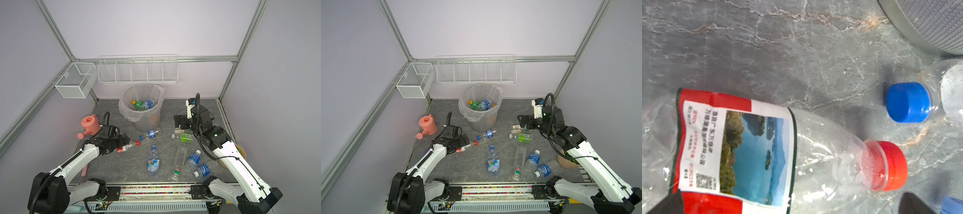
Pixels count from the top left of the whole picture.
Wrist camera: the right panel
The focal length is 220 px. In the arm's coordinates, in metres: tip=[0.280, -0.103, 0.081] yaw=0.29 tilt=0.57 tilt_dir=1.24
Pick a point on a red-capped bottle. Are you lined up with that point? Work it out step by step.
Red-capped bottle: pixel (755, 160)
Where the gripper would land: (768, 186)
Offset right in the picture ≈ -0.005 m
Offset up in the picture ≈ 0.013 m
Picture right, in the arm's axes = (cos(yaw), sin(yaw)) = (cos(0.29), sin(0.29)) = (0.958, 0.286)
Picture up, in the arm's axes = (-sin(yaw), cos(yaw)) = (-0.286, 0.958)
Move = offset right × picture right + offset up × picture up = -0.005 × (0.958, 0.286) + 0.013 × (-0.286, 0.958) = (-0.009, 0.011) m
Goal = tip + move = (0.280, -0.103) + (-0.009, 0.011) = (0.271, -0.092) m
Distance to move = √((-0.009)² + 0.011²) = 0.014 m
Lined up (within 0.02 m)? 0.014 < 0.02, so yes
